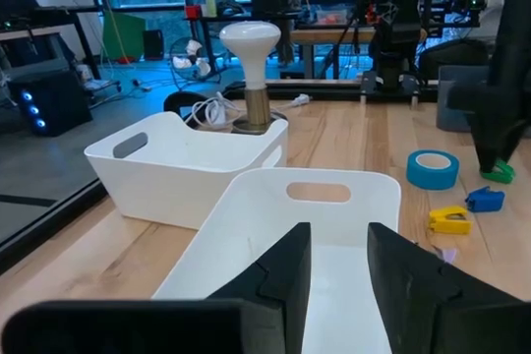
1. Should a rope on the roll be pulled leftwards to centre it in the frame?
yes
2. Which side, right or left, should the arm veer to avoid clipping the roll?
left
3. If I poke the white plastic tub located at 166,165 on its left side, will it slide toward the centre of the photo?
yes
